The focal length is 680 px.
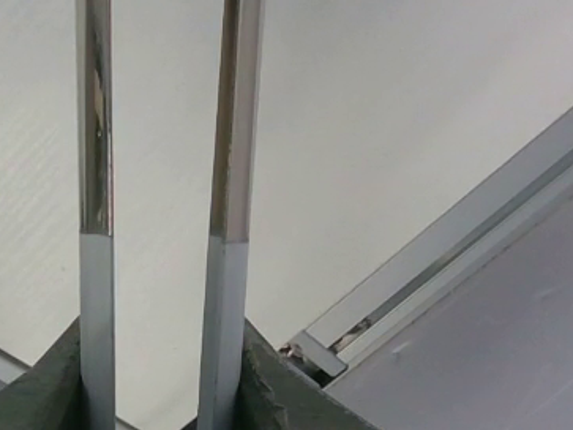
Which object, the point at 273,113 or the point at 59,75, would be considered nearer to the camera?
the point at 59,75

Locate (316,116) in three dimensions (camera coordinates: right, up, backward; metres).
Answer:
(0.011, 0.038, -0.275)

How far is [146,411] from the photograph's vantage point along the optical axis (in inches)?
12.79

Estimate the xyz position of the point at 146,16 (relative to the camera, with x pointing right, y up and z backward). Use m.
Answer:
(-0.048, 0.068, -0.233)

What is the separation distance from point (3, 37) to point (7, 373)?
5.93 inches

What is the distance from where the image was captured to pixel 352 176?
29.5 cm

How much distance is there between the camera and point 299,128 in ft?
0.902

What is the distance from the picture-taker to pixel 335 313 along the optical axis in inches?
13.52

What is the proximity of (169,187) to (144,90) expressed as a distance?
0.041 metres

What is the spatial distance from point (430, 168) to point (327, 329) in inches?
3.87

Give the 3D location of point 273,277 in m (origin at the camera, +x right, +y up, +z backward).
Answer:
(-0.007, -0.028, -0.309)

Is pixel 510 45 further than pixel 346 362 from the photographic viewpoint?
No

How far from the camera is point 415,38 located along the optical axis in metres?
0.273

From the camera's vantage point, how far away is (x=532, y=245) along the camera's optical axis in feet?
1.254

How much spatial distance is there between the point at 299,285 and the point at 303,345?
0.051 meters

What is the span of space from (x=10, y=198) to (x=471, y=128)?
19.1 centimetres

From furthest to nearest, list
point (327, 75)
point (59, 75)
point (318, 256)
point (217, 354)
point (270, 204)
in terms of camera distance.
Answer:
point (318, 256)
point (270, 204)
point (327, 75)
point (59, 75)
point (217, 354)

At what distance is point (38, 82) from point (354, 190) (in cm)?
13.8

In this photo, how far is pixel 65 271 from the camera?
271 mm

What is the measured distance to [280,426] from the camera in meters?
0.084

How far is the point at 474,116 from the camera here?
300mm

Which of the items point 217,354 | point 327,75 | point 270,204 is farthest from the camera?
point 270,204

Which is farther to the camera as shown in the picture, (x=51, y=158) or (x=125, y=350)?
(x=125, y=350)
